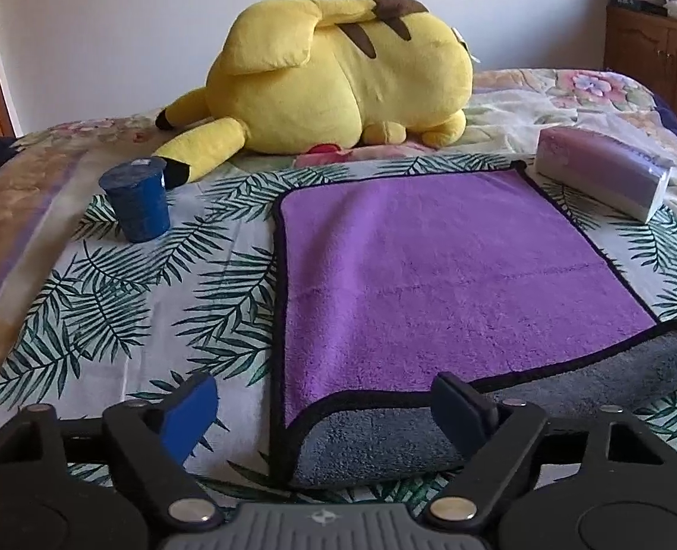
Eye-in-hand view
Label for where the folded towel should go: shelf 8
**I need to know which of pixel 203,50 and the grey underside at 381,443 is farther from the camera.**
Pixel 203,50

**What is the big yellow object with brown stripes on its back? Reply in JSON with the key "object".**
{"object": "plush toy"}

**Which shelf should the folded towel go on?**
Shelf 8

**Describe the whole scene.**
A purple towel with a black border is spread out on a leaf-patterned cloth, with its near edge folded to show a grey side. A blue cup stands to the left, a pink and white package lies to the right, and a large yellow plush toy lies behind them. Two dark gripper fingers are visible at the bottom.

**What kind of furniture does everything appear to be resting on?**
A bed

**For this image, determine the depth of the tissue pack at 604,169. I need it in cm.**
Roughly 39.8 cm

